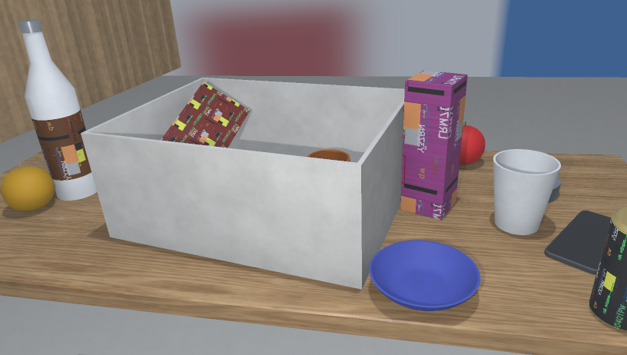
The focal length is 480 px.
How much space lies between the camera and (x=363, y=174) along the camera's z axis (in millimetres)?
535

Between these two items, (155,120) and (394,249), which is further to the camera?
(155,120)

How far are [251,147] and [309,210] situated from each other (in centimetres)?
38.6

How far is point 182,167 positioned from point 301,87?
0.980ft

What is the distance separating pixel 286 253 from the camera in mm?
618

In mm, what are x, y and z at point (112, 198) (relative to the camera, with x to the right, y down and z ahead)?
(-291, 31, 696)

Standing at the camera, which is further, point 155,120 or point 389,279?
point 155,120

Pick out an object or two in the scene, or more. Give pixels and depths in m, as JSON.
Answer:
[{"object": "box", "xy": [432, 141], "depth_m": 0.687}, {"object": "bottle", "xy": [56, 118], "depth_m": 0.790}, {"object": "phone", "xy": [581, 242], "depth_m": 0.649}, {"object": "bowl", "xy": [424, 275], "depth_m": 0.609}]

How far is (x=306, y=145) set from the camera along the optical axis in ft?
2.90

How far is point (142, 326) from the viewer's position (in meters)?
1.89

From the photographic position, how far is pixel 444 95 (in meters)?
0.65

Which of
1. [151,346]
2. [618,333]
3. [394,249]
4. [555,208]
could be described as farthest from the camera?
[151,346]

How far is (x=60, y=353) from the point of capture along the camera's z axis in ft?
5.87

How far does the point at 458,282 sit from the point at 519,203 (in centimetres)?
15.8

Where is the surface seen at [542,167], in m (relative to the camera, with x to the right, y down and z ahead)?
(0.331, -0.014, 0.693)

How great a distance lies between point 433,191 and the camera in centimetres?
71.8

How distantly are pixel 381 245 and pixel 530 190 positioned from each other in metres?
0.21

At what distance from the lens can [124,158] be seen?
652 millimetres
